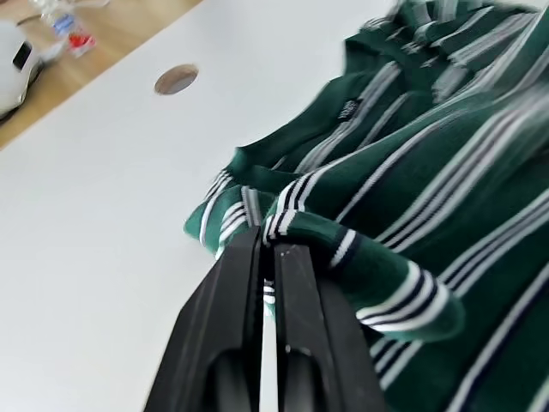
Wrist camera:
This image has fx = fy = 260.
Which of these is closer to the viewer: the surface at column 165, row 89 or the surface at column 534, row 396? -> surface at column 534, row 396
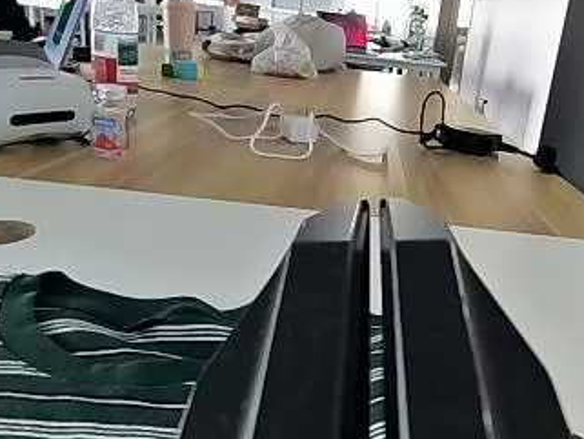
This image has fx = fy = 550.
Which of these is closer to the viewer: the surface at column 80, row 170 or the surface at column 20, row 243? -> surface at column 20, row 243
